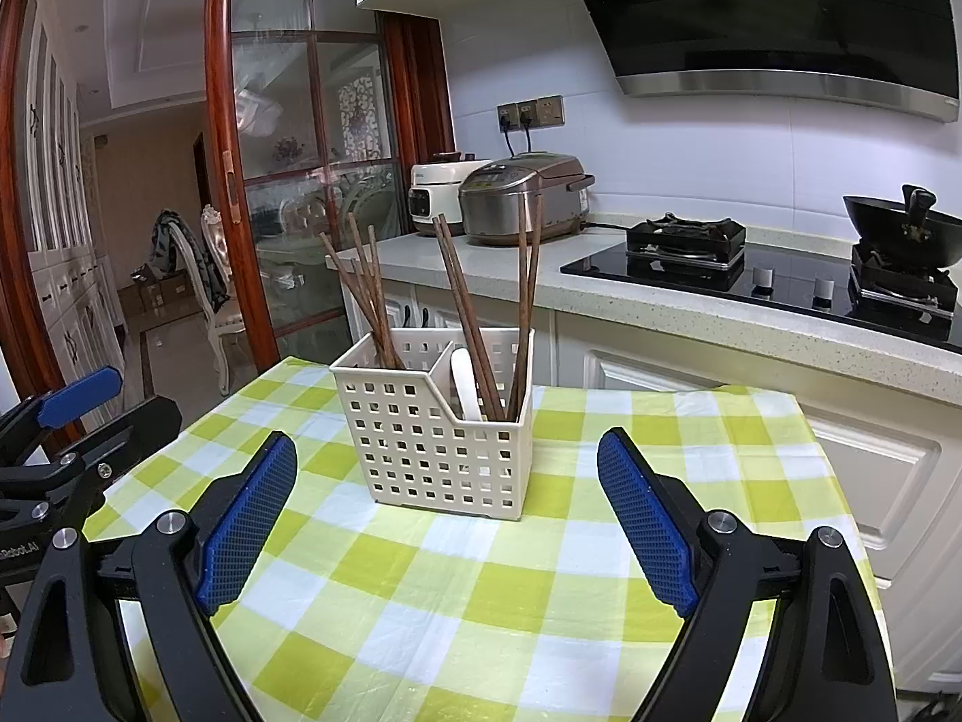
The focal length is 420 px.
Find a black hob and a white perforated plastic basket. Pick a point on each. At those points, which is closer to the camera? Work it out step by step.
Black hob: at (794, 270), depth ≈ 55.8 cm
White perforated plastic basket: at (424, 458), depth ≈ 32.9 cm
Depths: 32.9 < 55.8
Closer to the camera: white perforated plastic basket
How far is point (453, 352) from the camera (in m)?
0.366
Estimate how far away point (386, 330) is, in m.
0.369
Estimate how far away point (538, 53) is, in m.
1.096
